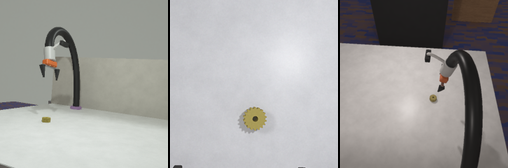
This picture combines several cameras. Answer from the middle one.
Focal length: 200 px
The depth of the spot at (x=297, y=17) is 16.5 inches.
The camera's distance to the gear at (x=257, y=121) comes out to 14.7 inches.
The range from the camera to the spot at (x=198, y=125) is 15.0 inches.
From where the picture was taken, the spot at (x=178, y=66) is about 15.1 inches away.
